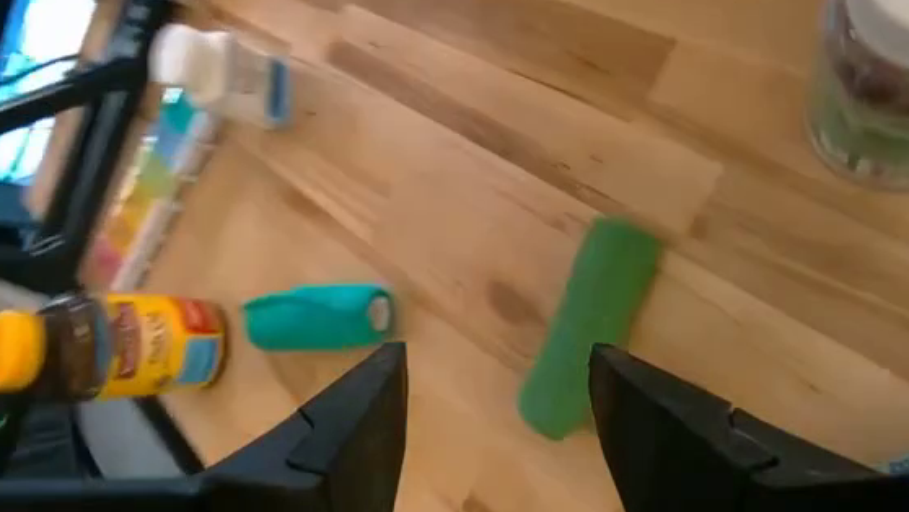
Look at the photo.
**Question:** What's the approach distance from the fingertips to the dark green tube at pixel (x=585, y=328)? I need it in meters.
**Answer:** 0.124 meters from the fingertips.

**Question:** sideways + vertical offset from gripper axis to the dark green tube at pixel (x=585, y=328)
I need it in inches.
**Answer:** The gripper should go 1.9 inches to the right and 2.1 inches down.

